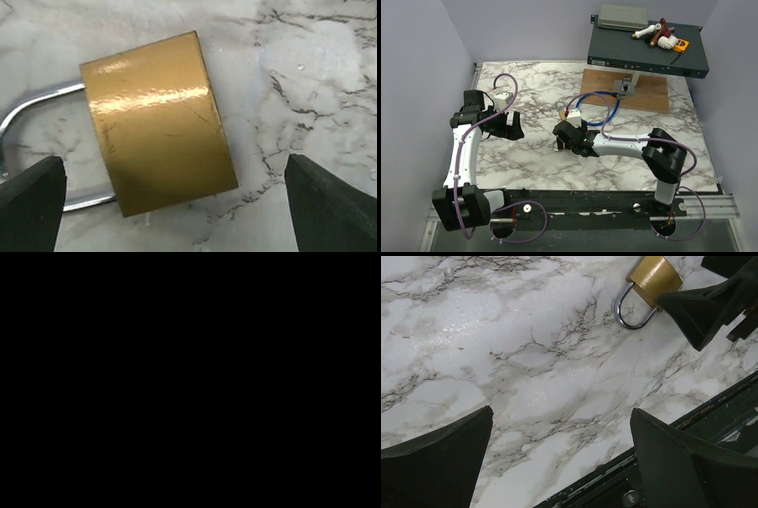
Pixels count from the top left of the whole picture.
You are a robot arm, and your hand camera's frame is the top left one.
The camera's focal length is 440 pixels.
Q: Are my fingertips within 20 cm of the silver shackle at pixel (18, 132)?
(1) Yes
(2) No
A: 1
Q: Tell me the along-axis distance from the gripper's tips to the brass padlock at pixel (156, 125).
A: 1.0 in.
